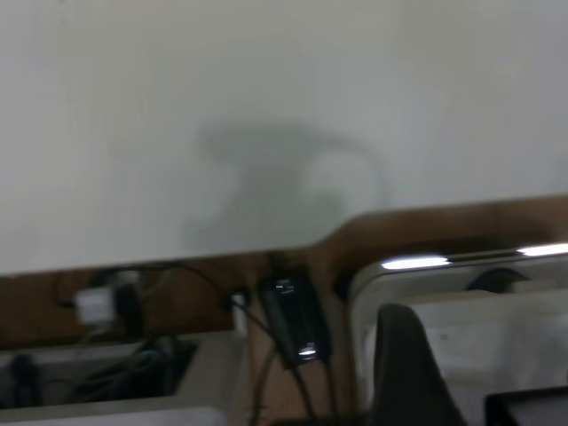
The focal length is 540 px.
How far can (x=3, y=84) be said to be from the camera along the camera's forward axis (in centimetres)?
45.6

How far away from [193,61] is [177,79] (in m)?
0.020

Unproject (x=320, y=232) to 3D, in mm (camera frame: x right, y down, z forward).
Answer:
(26, 12, 466)

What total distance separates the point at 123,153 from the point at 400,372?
1.340 ft

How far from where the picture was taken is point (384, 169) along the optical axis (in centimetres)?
45.6

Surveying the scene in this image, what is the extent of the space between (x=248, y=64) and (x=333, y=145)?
0.097 m

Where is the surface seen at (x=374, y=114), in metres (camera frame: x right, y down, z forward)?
(0.070, -0.087, 0.450)

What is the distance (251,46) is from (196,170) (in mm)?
112

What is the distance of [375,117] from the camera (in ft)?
1.478

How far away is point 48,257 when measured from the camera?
1.560 ft

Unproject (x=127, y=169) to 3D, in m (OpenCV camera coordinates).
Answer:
(-0.138, -0.043, 0.463)

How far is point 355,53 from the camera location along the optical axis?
17.47 inches

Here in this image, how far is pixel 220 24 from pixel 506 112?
0.798 feet

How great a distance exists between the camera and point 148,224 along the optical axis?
469mm

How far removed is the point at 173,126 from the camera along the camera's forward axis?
17.98 inches

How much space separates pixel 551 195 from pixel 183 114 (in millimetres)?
317

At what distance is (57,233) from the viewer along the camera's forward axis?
472mm

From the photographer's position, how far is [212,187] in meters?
0.463
